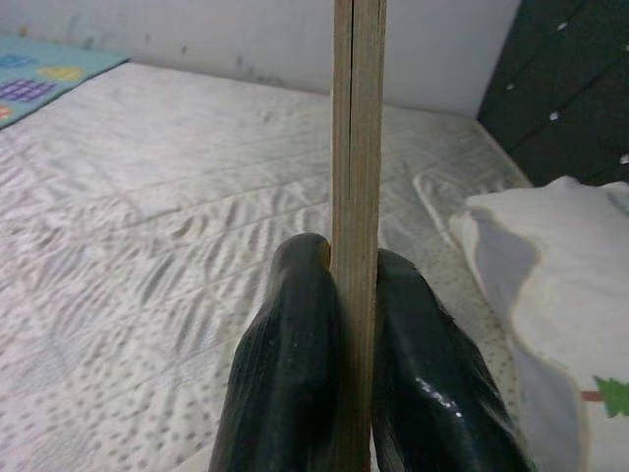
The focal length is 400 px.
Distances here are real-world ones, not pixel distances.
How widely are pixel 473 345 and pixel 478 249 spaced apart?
25.63 inches

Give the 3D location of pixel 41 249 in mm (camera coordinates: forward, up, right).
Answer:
(594, -21, -408)

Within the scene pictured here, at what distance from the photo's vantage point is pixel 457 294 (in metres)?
0.662

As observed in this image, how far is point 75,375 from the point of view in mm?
444

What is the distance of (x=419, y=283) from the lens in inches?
3.02

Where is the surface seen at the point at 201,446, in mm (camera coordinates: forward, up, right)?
(404, -214, -116)

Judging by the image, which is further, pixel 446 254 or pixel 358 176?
pixel 446 254

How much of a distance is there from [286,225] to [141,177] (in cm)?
31.2

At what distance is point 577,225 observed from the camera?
0.576 m

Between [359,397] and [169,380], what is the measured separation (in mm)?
441

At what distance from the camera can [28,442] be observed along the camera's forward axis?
386 mm

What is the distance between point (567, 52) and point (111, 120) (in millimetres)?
1122

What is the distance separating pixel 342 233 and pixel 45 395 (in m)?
0.482

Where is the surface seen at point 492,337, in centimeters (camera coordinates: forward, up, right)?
(59.7, -15.3, 26.2)

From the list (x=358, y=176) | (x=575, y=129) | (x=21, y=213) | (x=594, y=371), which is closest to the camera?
(x=358, y=176)

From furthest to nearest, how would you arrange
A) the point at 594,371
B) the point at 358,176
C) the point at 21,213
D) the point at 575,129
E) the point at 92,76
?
the point at 92,76, the point at 575,129, the point at 21,213, the point at 594,371, the point at 358,176

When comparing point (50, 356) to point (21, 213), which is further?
point (21, 213)

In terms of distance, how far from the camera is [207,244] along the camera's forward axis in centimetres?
65.7

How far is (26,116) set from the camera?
92.8 cm

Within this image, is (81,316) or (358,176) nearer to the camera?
(358,176)

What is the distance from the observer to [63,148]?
0.838 meters

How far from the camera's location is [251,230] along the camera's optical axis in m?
0.705

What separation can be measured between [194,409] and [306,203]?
0.466 metres
